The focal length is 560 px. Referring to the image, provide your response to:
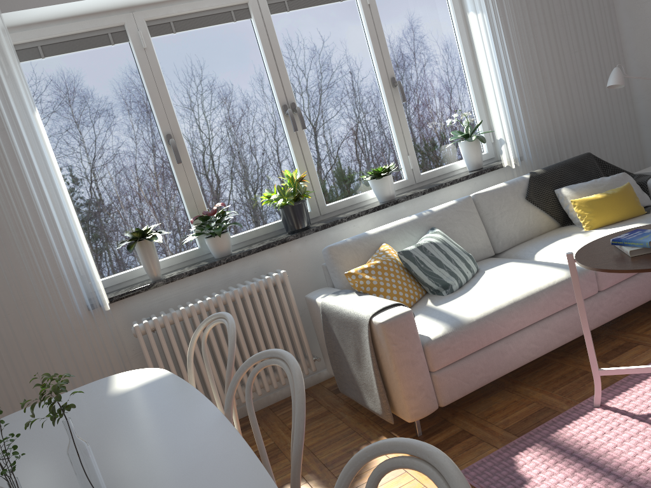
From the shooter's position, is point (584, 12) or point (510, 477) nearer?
point (510, 477)

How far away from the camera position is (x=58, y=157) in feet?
10.3

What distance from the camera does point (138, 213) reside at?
3321 mm

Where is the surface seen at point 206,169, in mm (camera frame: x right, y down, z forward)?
(-728, -519, 3460)

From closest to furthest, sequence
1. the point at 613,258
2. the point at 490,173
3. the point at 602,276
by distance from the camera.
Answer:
the point at 613,258
the point at 602,276
the point at 490,173

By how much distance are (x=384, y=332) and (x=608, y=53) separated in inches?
125

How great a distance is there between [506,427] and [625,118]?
118 inches

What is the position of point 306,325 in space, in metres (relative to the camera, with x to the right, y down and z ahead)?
(-0.12, 0.44, 3.48)

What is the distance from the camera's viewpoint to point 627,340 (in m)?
2.89

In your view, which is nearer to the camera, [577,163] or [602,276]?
[602,276]

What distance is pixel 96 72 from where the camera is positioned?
320 cm

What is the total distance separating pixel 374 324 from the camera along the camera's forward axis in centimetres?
246

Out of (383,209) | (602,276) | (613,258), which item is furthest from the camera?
(383,209)

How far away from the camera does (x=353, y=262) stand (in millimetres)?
3176

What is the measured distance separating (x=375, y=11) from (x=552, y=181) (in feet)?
5.38

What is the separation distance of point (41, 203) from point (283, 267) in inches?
53.0

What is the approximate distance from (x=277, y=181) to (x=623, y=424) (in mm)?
2346

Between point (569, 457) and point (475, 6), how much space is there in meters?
2.91

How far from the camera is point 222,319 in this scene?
6.30ft

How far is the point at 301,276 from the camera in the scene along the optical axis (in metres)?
3.46

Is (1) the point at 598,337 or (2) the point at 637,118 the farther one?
(2) the point at 637,118

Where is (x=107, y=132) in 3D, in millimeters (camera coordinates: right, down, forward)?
(-1250, -697, 3237)

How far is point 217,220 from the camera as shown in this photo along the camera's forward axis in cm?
327
